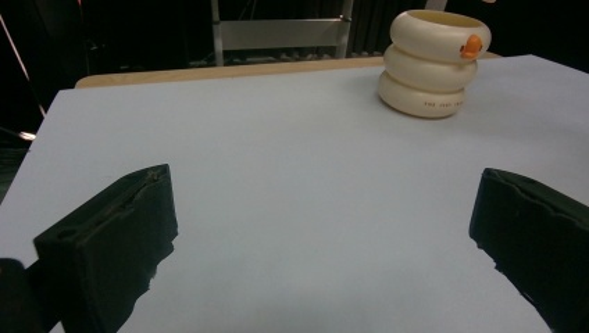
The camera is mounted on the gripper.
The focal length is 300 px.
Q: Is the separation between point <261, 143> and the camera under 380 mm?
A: Yes.
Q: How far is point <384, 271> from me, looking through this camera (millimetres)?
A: About 184 mm.
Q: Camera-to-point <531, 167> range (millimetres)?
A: About 284 mm.
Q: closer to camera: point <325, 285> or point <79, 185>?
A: Point <325, 285>.
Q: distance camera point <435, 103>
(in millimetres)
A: About 329 mm.
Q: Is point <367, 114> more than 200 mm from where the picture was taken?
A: Yes.
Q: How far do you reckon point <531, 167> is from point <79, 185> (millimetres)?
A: About 391 mm.
